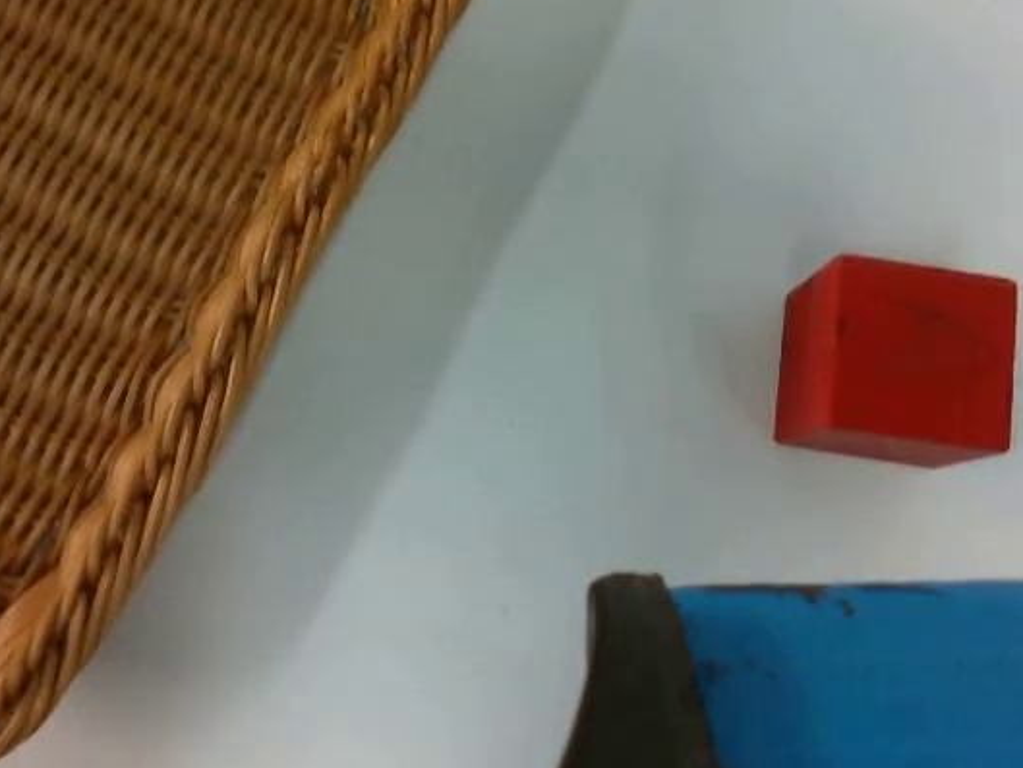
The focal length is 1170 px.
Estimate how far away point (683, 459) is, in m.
0.36
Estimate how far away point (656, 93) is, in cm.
38.4
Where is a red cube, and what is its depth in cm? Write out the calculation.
Location: (894, 349)
Endpoints: (781, 350), (1012, 372)
Span in pixels = √((1012 - 781)² + (372 - 350)²) = 232 px
True span ≈ 6.4 cm
Depth = focal length × true span / span in pixels = 1170 × 6.4 / 232 = 32.3 cm
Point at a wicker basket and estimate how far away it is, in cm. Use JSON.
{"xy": [138, 59], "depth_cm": 36.7}
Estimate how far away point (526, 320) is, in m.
0.37
